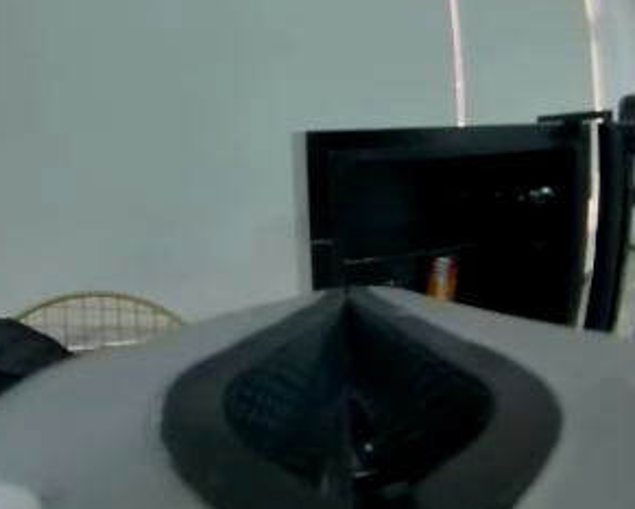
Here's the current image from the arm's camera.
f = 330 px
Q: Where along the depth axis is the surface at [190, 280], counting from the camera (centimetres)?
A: 92.9 centimetres
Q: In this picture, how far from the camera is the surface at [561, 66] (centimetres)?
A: 141.8 centimetres
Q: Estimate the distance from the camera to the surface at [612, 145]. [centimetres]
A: 29.3 centimetres
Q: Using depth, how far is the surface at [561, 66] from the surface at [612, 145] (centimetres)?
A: 181.1 centimetres
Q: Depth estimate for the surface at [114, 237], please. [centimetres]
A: 80.3 centimetres
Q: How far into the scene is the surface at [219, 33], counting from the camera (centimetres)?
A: 70.7 centimetres
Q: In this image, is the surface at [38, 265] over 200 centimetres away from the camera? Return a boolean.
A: false
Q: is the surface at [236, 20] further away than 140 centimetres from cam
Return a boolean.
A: false
